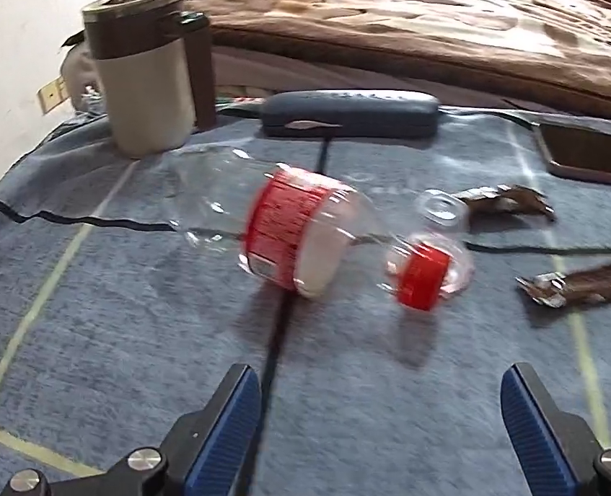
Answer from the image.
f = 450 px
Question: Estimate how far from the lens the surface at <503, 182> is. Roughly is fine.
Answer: It's about 289 millimetres away.

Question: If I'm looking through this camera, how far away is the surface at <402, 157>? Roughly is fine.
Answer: Somewhere near 319 millimetres.

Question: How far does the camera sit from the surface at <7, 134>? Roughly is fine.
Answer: It's 1121 millimetres away.

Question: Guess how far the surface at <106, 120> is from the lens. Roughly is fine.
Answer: It's roughly 372 millimetres from the lens.

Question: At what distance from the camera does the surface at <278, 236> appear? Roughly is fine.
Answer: About 200 millimetres.

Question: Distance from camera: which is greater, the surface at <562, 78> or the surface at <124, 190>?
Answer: The surface at <562, 78> is further away.

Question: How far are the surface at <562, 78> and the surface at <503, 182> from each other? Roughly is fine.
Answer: About 456 millimetres, straight-line.

